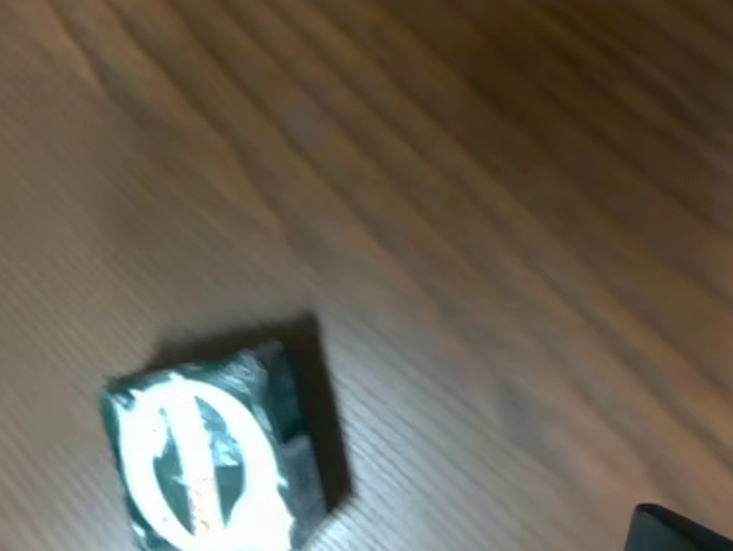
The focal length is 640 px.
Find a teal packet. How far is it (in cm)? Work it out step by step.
Pixel: (214, 455)
Edges: (122, 484), (311, 440)
Span in the image = sqrt((311 - 122)^2 + (484 - 440)^2) = 194 px
Physical span ≈ 6.6 cm
Distance from the camera = focal length * physical span / span in the image = 640 * 6.6 / 194 = 21.8 cm
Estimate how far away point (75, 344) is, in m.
0.24
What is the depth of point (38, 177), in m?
0.24
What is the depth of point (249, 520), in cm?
19.5
